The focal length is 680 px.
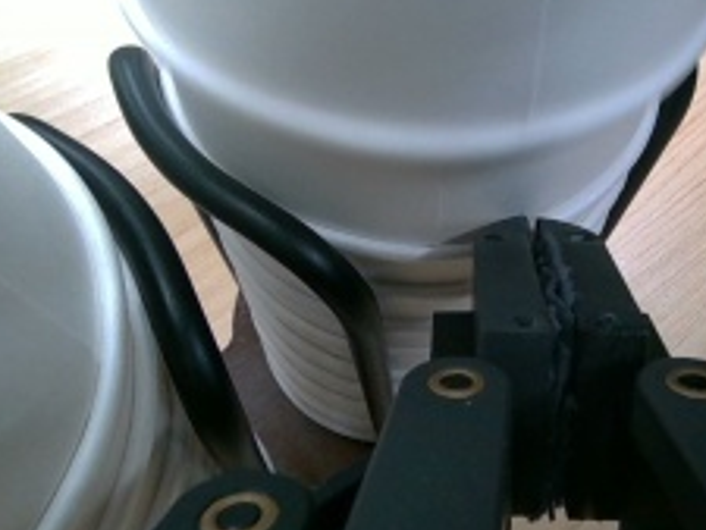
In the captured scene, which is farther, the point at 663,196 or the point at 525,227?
the point at 663,196

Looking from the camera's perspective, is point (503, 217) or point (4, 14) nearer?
point (503, 217)

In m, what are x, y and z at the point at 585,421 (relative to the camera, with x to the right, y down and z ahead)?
(0.029, 0.019, 0.081)

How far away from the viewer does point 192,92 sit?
0.329 feet

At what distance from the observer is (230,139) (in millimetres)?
103

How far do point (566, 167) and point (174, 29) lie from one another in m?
0.055

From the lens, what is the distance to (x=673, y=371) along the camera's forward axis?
0.235 feet

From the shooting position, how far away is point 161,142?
10.8 centimetres

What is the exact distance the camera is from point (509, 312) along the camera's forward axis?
8.0 centimetres

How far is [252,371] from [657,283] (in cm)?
14.4

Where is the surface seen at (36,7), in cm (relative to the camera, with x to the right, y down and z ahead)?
(-13.3, -11.0, 31.6)

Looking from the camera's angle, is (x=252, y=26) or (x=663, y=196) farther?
(x=663, y=196)

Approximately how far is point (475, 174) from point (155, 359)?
0.157ft

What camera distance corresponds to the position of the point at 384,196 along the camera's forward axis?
0.086m

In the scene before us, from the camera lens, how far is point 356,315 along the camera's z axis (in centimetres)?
9.4

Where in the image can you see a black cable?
(252, 227)

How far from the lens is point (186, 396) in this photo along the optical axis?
9.6cm
